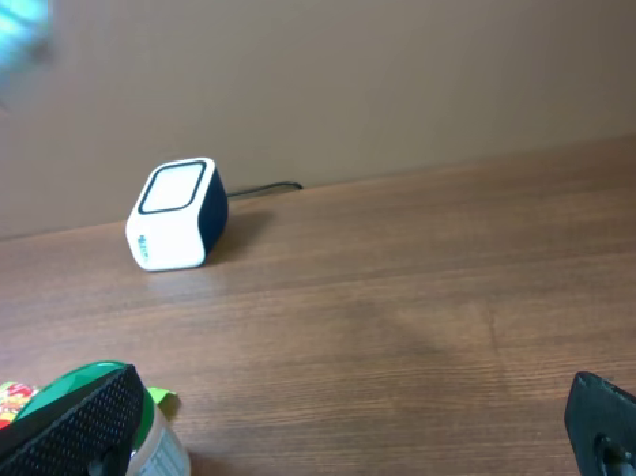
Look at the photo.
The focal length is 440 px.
Q1. quick check: the scanner left or right of the tool tip
A1. left

Q2. Give me the depth of the scanner. (in meters) Leave out the unit.
A2. 0.485

